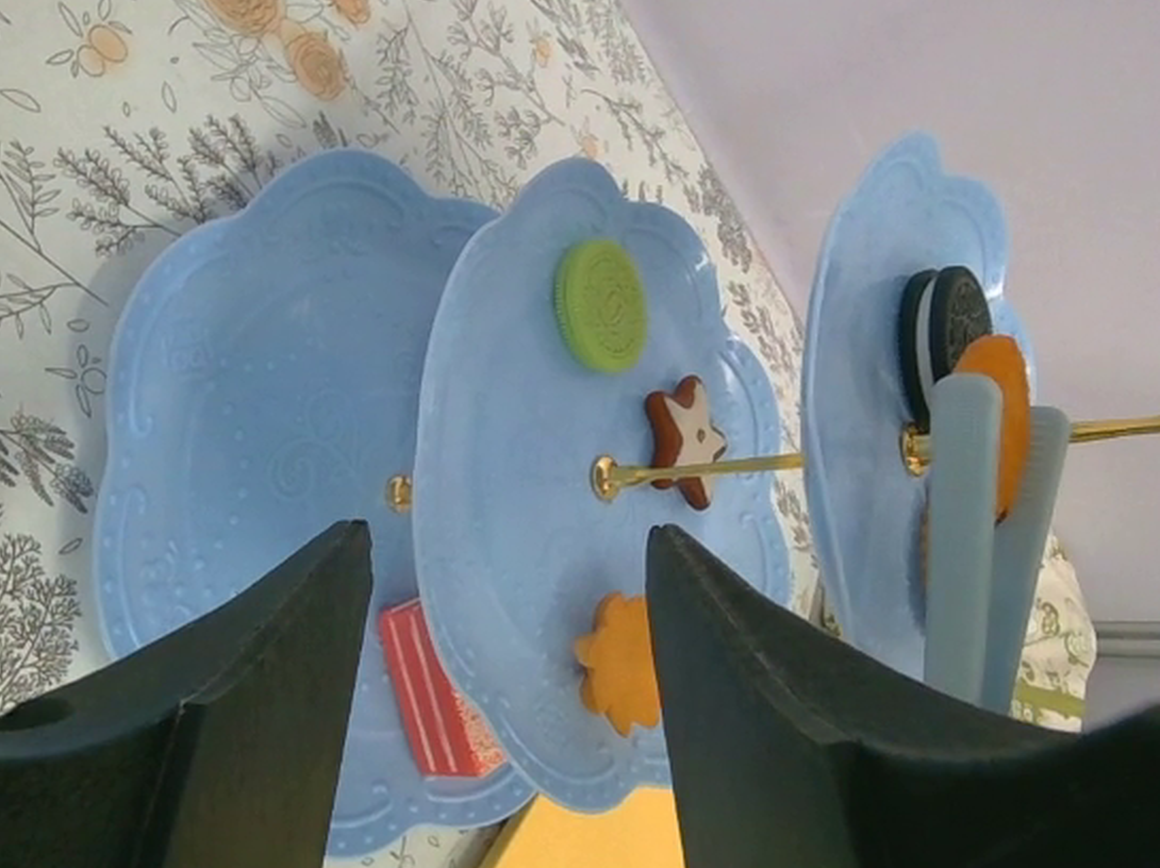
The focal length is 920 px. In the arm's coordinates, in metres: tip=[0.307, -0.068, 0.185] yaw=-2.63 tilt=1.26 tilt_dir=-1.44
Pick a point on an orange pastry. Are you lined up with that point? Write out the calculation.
Orange pastry: pixel (616, 647)
Where the gripper would land, going straight down: (52, 577)
Error right in the image ≈ 0.119 m
Error up in the image ≈ -0.020 m
Image right, in the arm's axes = (cos(yaw), sin(yaw)) = (cos(-2.63), sin(-2.63)) = (-0.872, -0.490)
Image up, in the arm's axes = (-sin(yaw), cos(yaw)) = (0.490, -0.872)
Move = error right × image right + error up × image up = 0.119 × (-0.872, -0.490) + (-0.020) × (0.490, -0.872) = (-0.114, -0.041) m
Goal = tip + move = (0.307, -0.068) + (-0.114, -0.041) = (0.193, -0.109) m
Distance to move = √((-0.114)² + (-0.041)²) = 0.121 m
Lined up (within 0.02 m)? 0.121 ≥ 0.02, so no
